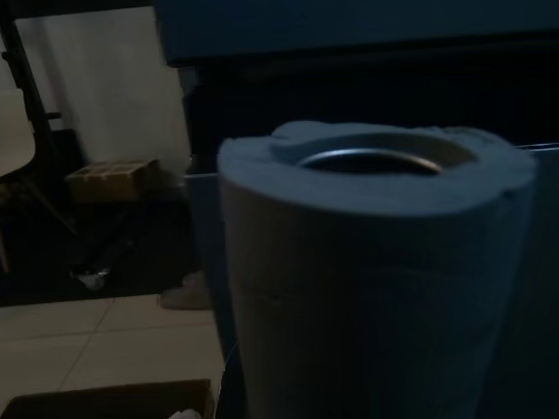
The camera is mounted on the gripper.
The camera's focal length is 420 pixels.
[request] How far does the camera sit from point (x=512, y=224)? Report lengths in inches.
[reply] The depth is 3 inches.
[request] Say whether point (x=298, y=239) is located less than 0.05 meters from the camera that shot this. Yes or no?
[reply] no
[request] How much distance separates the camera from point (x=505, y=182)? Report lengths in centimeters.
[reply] It's about 8 centimeters away.
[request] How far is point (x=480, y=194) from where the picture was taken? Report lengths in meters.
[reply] I'd estimate 0.07 meters.
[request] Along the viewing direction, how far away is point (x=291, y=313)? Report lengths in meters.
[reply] Around 0.10 meters.
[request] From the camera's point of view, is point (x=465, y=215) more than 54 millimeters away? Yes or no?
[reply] yes
